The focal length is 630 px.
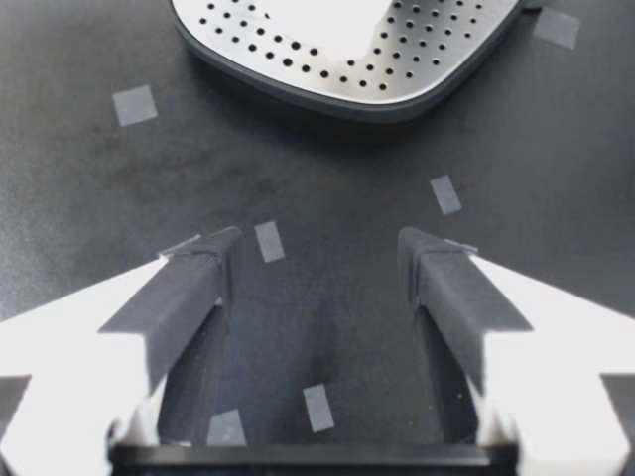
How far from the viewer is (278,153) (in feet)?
1.03

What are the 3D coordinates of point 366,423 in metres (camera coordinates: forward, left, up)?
(0.281, -0.023, -0.078)

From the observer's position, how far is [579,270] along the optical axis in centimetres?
30.0

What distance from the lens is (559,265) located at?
0.30 m

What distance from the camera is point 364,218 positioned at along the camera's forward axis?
1.008 ft

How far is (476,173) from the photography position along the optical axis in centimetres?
31.4

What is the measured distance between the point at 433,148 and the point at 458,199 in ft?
0.10

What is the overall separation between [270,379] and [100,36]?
19.9cm

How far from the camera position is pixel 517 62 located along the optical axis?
0.33m

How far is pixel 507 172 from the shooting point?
314 millimetres

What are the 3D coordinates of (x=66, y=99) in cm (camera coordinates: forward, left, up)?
(32.0, 12.6, 7.5)

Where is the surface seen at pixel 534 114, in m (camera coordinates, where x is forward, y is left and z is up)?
(0.323, -0.112, 0.068)

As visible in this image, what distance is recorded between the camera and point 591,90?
327 mm

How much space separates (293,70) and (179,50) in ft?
0.25

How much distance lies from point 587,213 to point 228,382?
0.19 metres

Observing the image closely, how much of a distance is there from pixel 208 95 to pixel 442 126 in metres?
0.12

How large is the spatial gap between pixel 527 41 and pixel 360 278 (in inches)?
6.21

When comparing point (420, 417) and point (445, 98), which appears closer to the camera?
point (420, 417)

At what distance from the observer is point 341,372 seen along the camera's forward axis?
0.29 metres

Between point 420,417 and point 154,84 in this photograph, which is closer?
point 420,417

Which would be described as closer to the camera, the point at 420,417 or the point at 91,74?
the point at 420,417
